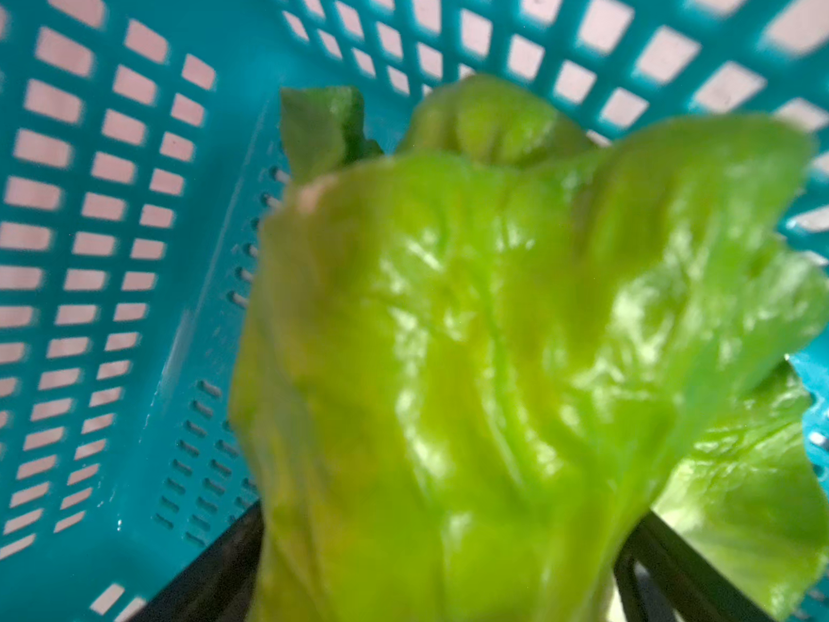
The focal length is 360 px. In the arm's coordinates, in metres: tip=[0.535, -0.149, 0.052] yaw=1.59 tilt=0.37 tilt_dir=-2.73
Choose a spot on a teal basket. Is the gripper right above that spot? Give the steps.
Teal basket: at (108, 176)
Where the gripper would land: (459, 443)
Offset right in the picture ≈ -0.091 m
Offset up in the picture ≈ 0.083 m
Picture right, in the arm's axes = (cos(yaw), sin(yaw)) = (cos(1.59), sin(1.59)) = (-0.019, 1.000)
Picture up, in the arm's axes = (-sin(yaw), cos(yaw)) = (-1.000, -0.019)
Move = offset right * picture right + offset up * picture up = -0.091 * (-0.019, 1.000) + 0.083 * (-1.000, -0.019) = (-0.081, -0.093) m
New position = tip + move = (0.535, -0.149) + (-0.081, -0.093) = (0.454, -0.242) m
Distance to move = sqrt((-0.081)^2 + (-0.093)^2) = 0.123 m
Lined up (within 0.02 m)? 0.123 >= 0.02, so no
